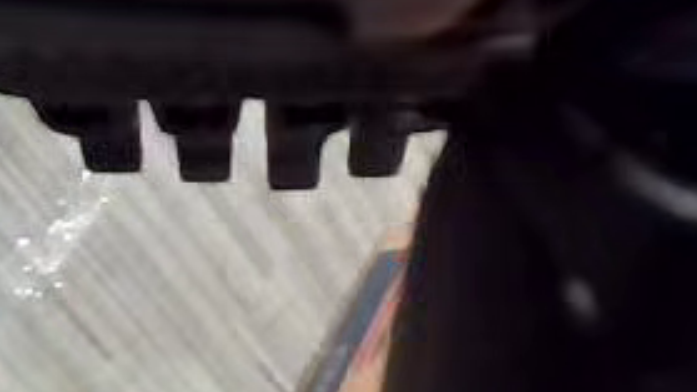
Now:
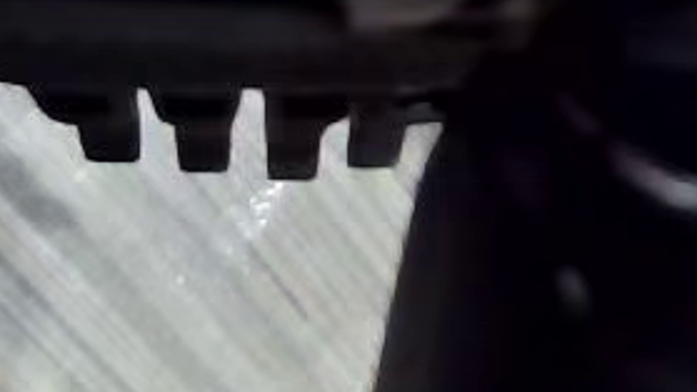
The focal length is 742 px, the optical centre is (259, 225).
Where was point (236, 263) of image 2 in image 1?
[27, 302]
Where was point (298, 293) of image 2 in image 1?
[99, 331]
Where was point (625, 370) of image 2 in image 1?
on the gripper
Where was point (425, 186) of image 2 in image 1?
on the gripper
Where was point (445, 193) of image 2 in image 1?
on the gripper
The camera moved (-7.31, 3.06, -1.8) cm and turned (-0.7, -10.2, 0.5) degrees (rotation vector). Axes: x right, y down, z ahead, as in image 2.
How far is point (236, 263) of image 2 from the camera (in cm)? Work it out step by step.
Match in image 1: (27, 302)
Lens distortion: small
With the camera's turn undone = (27, 302) rotated by (0.7, 10.2, -0.5) degrees = (167, 291)
Shift in x = 167 - 236 = -69 px
Pixels from centre = 167 - 259 = -92 px
Depth = (focal length · move right - pixels from centre · move ahead) / shift = (742 · (-7.31) - (-92) · (-1.8)) / (-69) = (-5424.02 - 165.6) / (-69) = -5589.62 / (-69) = 81.0 cm
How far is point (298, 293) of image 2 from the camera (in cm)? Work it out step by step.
Match in image 1: (99, 331)
Lens distortion: small
With the camera's turn undone = (99, 331) rotated by (0.7, 10.2, -0.5) degrees = (235, 320)
Shift in x = 235 - 298 = -63 px
Pixels from centre = 235 - 259 = -24 px
Depth = (focal length · move right - pixels from centre · move ahead) / shift = (742 · (-7.31) - (-24) · (-1.8)) / (-63) = (-5424.02 - 43.2) / (-63) = -5467.22 / (-63) = 86.8 cm
